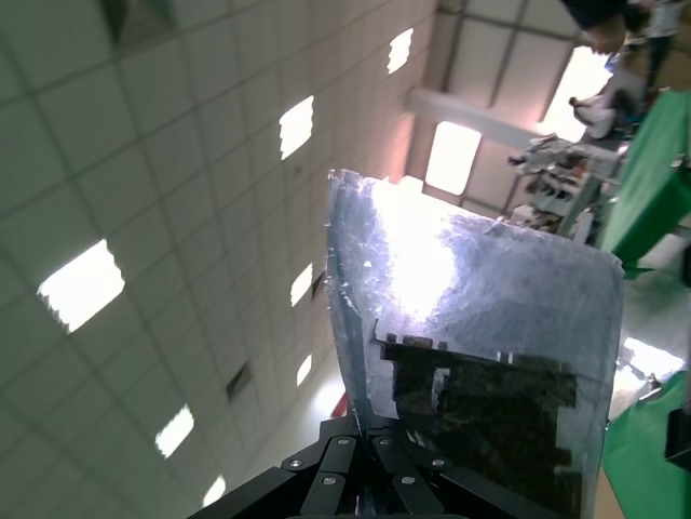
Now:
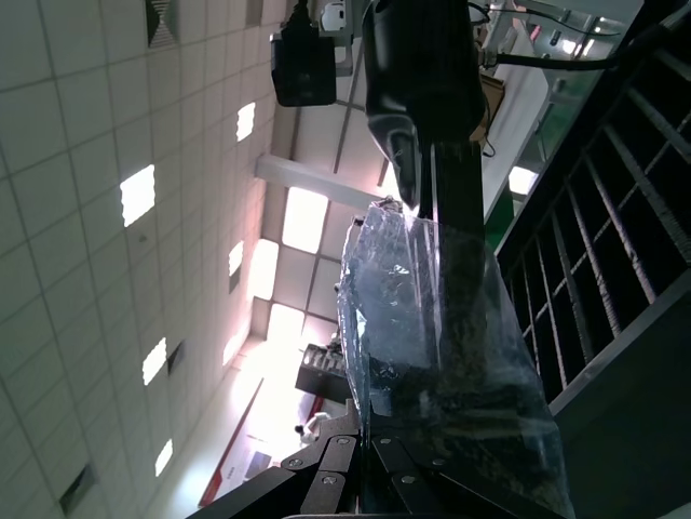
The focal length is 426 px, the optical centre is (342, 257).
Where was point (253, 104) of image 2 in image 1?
[410, 30]
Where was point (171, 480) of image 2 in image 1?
[309, 390]
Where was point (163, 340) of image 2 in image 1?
[310, 265]
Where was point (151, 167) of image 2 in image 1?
[311, 97]
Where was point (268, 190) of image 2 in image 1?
[416, 126]
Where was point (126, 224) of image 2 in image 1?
[283, 157]
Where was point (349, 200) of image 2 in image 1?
[503, 138]
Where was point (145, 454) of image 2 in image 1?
[289, 364]
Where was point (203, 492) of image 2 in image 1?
[335, 406]
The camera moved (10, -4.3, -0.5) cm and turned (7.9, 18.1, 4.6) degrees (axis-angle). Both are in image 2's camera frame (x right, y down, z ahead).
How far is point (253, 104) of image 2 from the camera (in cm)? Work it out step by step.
In image 1: (410, 30)
Lens distortion: small
With the camera's turn undone = (410, 30) rotated by (-7.9, -18.1, -4.6) degrees = (259, 101)
Disparity in x = 259 − 253 = 6 px, too small to triangulate
Depth ≈ 695.5 cm
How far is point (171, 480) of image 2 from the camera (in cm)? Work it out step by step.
In image 1: (309, 390)
Lens distortion: small
With the camera's turn undone = (309, 390) rotated by (-7.9, -18.1, -4.6) degrees = (174, 480)
Disparity in x = 174 − 171 = 3 px, too small to triangulate
Depth ≈ 782.1 cm
